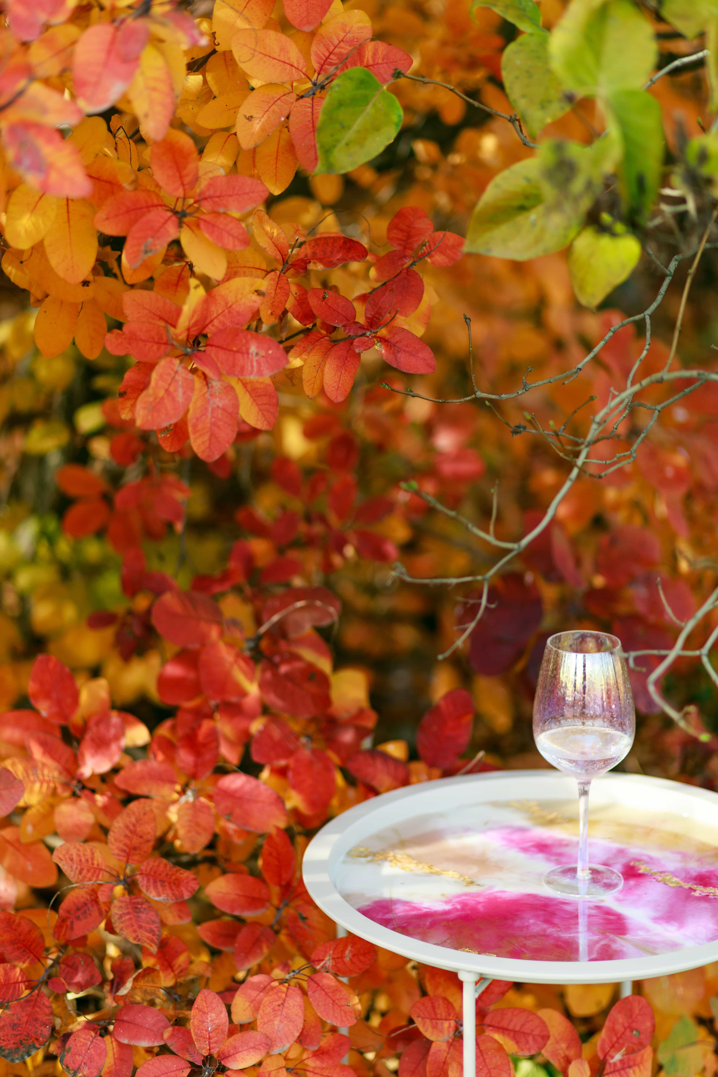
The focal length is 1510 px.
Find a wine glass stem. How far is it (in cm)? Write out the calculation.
Location: (584, 830)
Opposite edges: (581, 879), (584, 782)
Span in pixels = √((584 - 581)² + (879 - 782)²) = 97 px
Real span ≈ 7.5 cm
Distance from the camera = focal length × real span / span in pixels = 1510 × 7.5 / 97 = 116.8 cm
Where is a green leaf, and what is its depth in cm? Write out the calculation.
Location: (536, 203)
Opposite edges: (469, 252), (602, 149)
Span in pixels = √((602 - 469)² + (252 - 149)²) = 168 px
Real span ≈ 10.0 cm
Distance from the camera = focal length × real span / span in pixels = 1510 × 10.0 / 168 = 89.9 cm
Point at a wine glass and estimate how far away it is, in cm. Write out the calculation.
Location: (584, 736)
Opposite edges: (581, 630), (584, 895)
Span in pixels = √((584 - 581)² + (895 - 630)²) = 265 px
Real span ≈ 20.5 cm
Distance from the camera = focal length × real span / span in pixels = 1510 × 20.5 / 265 = 116.8 cm
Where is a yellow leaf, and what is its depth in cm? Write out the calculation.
Location: (152, 94)
Opposite edges: (151, 45), (154, 141)
Span in pixels = √((154 - 151)² + (141 - 45)²) = 96 px
Real span ≈ 5.7 cm
Distance from the camera = focal length × real span / span in pixels = 1510 × 5.7 / 96 = 89.7 cm
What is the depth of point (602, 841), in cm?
125.6
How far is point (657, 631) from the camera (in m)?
1.525
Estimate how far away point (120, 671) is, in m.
1.750
